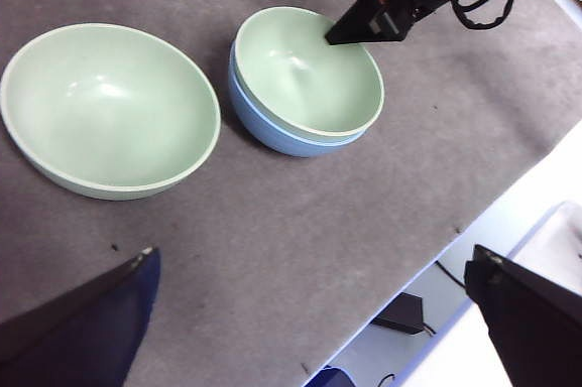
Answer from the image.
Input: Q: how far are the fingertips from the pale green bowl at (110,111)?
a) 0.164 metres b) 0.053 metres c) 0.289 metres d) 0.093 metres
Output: c) 0.289 metres
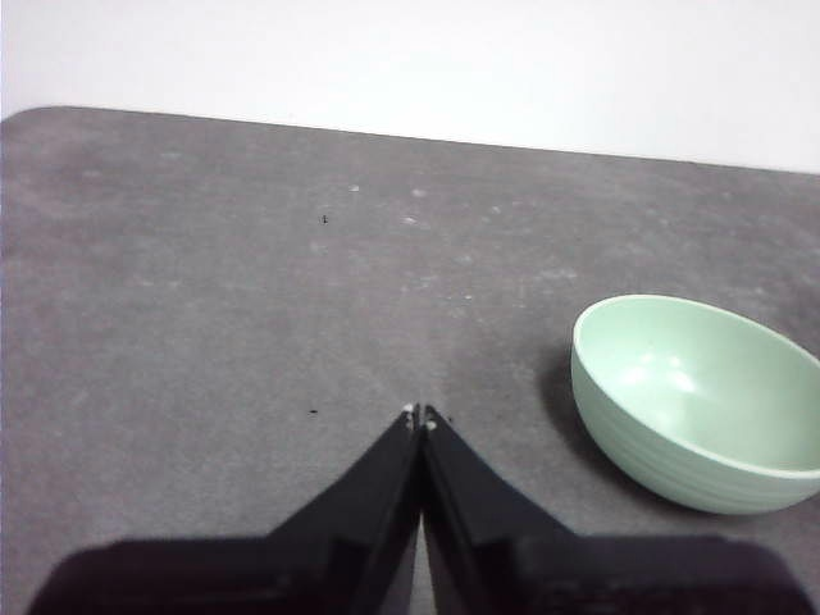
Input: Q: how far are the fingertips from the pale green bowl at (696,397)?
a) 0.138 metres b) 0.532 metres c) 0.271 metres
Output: c) 0.271 metres
